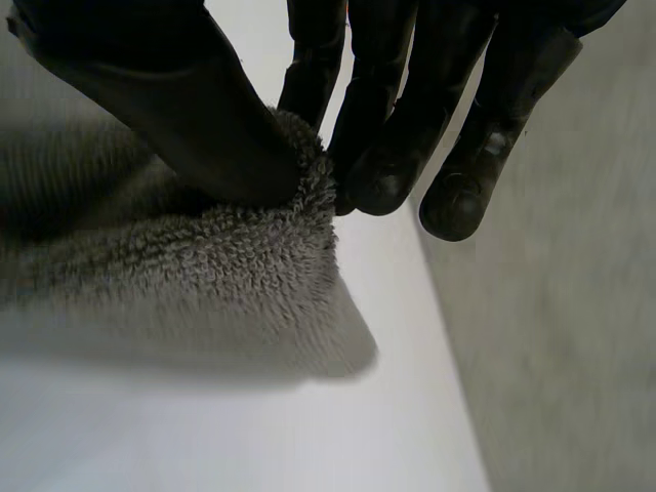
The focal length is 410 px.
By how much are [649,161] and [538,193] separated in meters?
0.134

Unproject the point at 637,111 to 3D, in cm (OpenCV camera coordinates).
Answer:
(41.4, -17.4, 53.0)

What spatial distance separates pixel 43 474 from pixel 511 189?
2.047 feet

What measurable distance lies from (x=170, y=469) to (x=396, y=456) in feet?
0.882

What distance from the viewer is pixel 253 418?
26.0 centimetres

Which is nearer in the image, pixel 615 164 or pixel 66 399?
pixel 66 399

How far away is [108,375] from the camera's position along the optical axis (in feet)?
0.629

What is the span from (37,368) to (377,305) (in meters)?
0.348

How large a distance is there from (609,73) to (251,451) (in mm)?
636

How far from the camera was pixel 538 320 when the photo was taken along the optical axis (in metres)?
0.592

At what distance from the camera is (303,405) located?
11.96 inches

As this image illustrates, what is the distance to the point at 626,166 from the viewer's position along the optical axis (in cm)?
53.6

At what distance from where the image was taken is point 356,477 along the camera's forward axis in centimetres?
33.6

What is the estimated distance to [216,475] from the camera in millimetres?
226

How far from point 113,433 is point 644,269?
24.58 inches

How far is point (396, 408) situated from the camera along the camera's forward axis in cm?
43.2

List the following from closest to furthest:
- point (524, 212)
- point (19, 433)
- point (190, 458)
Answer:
point (19, 433), point (190, 458), point (524, 212)

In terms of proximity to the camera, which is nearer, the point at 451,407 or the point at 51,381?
the point at 51,381

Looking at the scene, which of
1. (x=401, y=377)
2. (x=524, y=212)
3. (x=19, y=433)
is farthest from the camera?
(x=524, y=212)

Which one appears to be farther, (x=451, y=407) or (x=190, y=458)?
(x=451, y=407)

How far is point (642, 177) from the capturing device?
52.8 centimetres

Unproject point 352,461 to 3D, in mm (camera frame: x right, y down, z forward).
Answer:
(23, 184, 338)

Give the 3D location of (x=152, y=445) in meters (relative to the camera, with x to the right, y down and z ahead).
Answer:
(-0.086, 0.101, 0.200)
